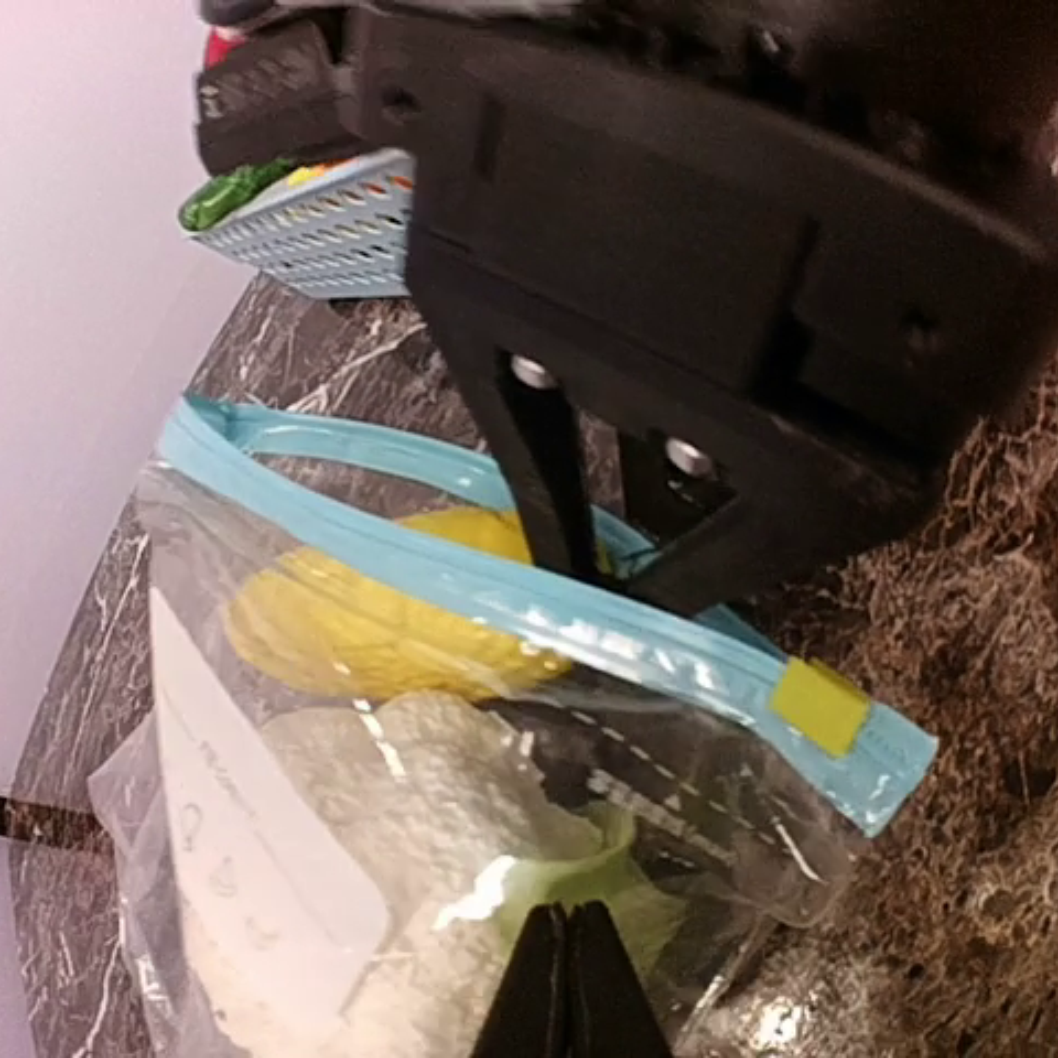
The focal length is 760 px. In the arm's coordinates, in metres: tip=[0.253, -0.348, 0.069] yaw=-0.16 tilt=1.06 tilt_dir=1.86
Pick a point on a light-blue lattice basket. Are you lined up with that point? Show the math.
Light-blue lattice basket: pixel (338, 243)
Going straight down, the gripper lands at: (754, 912)
Error right in the picture ≈ -0.106 m
Error up in the picture ≈ 0.221 m
Picture right, in the arm's axes = (cos(yaw), sin(yaw)) = (cos(-0.16), sin(-0.16)) = (0.987, -0.159)
Picture up, in the arm's axes = (-sin(yaw), cos(yaw)) = (0.159, 0.987)
Move = error right × picture right + error up × picture up = -0.106 × (0.987, -0.159) + 0.221 × (0.159, 0.987) = (-0.069, 0.235) m
New position = tip + move = (0.253, -0.348) + (-0.069, 0.235) = (0.184, -0.113) m
Length of the move = √((-0.069)² + 0.235²) = 0.245 m
Lined up (within 0.02 m)? 0.245 ≥ 0.02, so no
